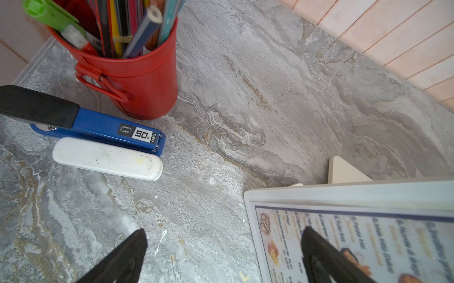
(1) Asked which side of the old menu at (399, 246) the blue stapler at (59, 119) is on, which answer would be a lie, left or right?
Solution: right
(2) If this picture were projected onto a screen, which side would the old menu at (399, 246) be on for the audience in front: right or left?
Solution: right
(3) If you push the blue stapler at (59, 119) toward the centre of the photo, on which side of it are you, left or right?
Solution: left
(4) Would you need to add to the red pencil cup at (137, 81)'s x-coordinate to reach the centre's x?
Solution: yes
